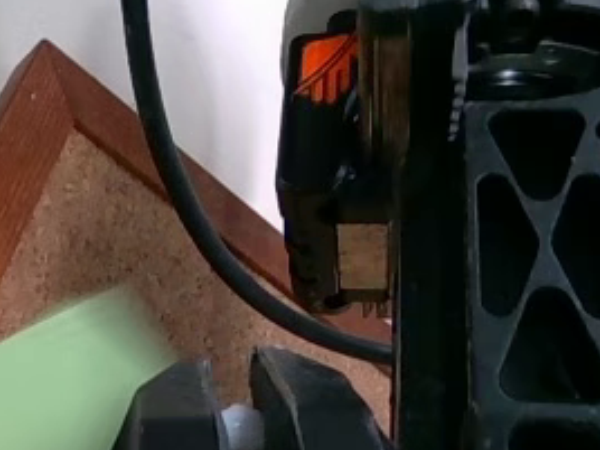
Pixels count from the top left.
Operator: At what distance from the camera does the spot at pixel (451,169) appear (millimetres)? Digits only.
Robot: 110
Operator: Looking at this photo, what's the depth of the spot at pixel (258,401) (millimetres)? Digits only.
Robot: 92
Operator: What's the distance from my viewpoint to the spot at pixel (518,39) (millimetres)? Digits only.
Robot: 120
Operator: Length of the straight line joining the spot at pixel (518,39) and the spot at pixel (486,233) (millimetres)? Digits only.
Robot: 31
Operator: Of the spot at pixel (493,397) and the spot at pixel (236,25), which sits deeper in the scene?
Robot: spot at pixel (236,25)
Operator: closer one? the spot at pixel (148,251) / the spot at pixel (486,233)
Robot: spot at pixel (486,233)
